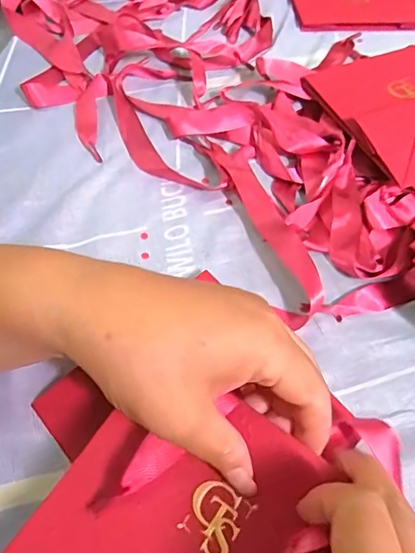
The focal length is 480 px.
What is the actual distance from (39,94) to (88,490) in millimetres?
314

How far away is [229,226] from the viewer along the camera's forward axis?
35.6 centimetres

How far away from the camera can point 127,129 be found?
1.267 ft

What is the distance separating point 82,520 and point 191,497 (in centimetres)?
5.3

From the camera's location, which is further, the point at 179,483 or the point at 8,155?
the point at 8,155

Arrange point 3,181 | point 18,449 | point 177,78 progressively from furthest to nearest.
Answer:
point 177,78 > point 3,181 > point 18,449

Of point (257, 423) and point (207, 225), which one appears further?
point (207, 225)

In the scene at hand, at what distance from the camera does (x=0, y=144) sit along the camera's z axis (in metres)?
0.372

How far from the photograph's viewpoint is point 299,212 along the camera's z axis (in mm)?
352

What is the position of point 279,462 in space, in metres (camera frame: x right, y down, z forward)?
(0.034, 0.089, 0.235)

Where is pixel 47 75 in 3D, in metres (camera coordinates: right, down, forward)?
(-0.145, -0.183, 0.417)

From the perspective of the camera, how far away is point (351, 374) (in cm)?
31.1

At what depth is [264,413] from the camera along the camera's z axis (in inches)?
9.63

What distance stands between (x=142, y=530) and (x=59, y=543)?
0.128 ft

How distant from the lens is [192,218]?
1.168ft

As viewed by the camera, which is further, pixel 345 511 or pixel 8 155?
pixel 8 155

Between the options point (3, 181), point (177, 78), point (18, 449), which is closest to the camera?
point (18, 449)

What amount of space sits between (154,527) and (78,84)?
0.352 meters

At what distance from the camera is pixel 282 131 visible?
37.5 centimetres

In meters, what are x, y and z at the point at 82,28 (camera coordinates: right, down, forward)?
(-0.124, -0.248, 0.459)

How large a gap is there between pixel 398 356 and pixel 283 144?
178 mm

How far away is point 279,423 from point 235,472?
0.034m

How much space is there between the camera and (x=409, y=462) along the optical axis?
0.284 meters
